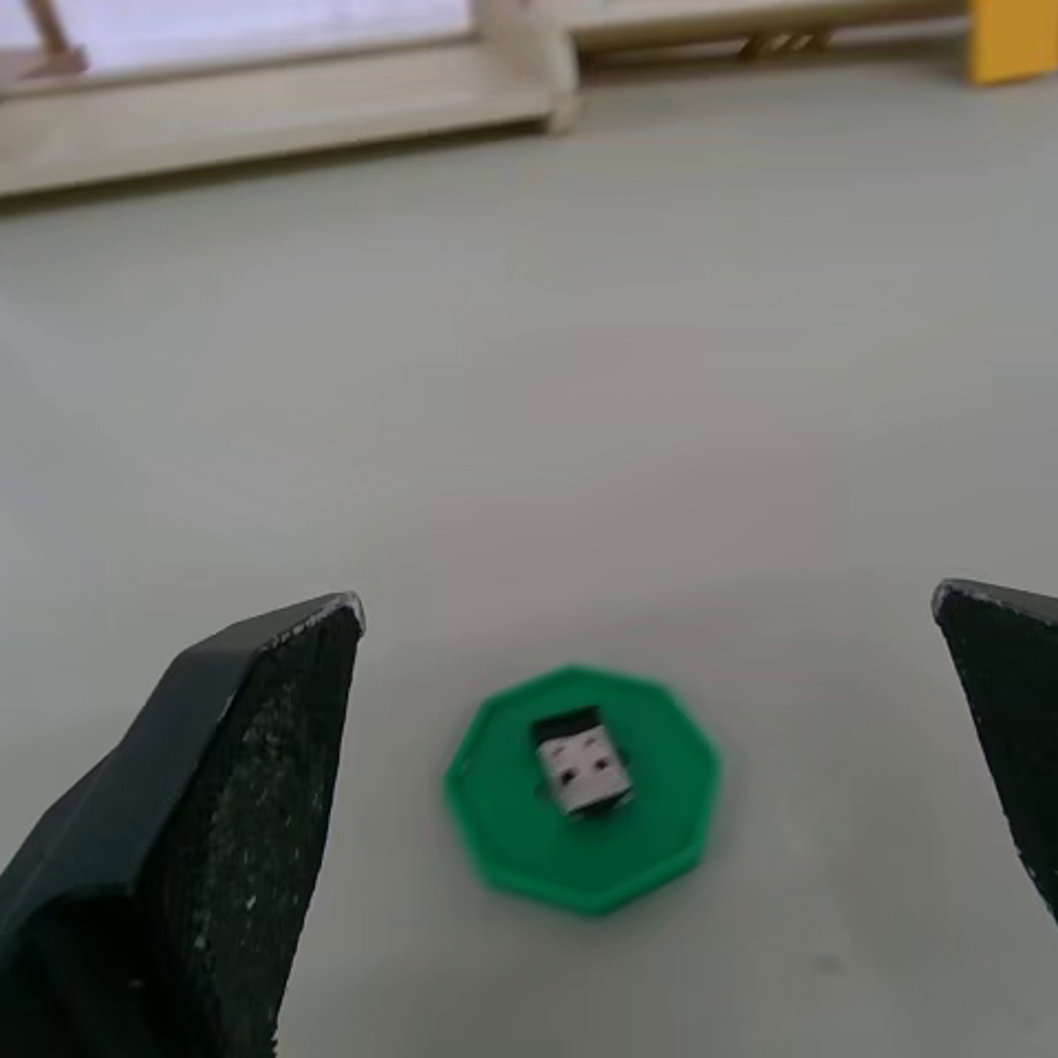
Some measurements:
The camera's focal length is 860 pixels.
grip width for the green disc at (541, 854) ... 5 cm
